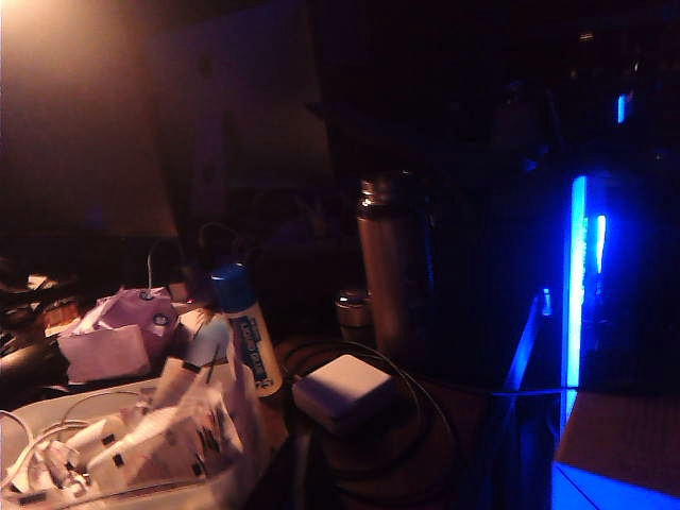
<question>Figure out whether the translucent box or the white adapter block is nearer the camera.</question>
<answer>translucent box</answer>
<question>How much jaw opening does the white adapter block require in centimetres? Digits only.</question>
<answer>9.3</answer>
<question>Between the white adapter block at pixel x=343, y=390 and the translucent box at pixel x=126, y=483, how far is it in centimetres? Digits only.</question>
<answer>20.5</answer>
